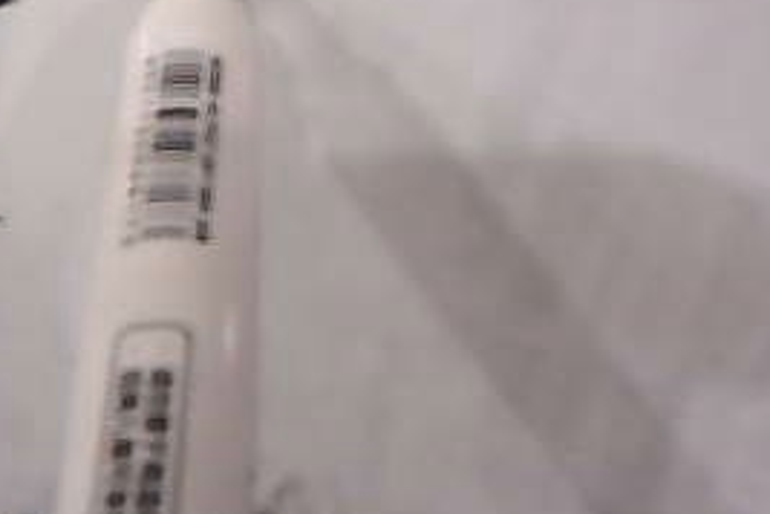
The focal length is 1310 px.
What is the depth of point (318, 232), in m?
0.17
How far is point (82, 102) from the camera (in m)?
0.17
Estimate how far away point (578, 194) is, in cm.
15.4
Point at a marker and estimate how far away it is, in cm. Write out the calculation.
Pixel: (160, 304)
Endpoints: (81, 339), (254, 343)
Size in the image = sqrt((254 - 81)^2 + (343 - 339)^2) = 173 px
Actual size ≈ 1.4 cm
Depth = focal length * actual size / size in the image = 1310 * 1.4 / 173 = 10.6 cm
